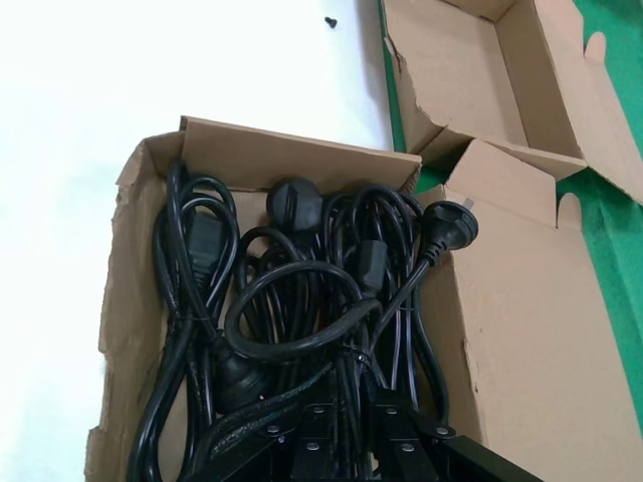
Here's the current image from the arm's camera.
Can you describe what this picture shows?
A gripper reaches into an open cardboard box full of coiled black power cables, with another open, empty-looking box beside it on a white and green surface.
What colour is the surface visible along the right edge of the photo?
The surface along the right edge is green.
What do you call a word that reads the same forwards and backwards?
A palindrome
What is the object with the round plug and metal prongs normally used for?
It is normally used to connect an electrical device to a wall socket for power.
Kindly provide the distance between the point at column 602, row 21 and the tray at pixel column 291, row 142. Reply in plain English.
Estimated: 27.3 in.
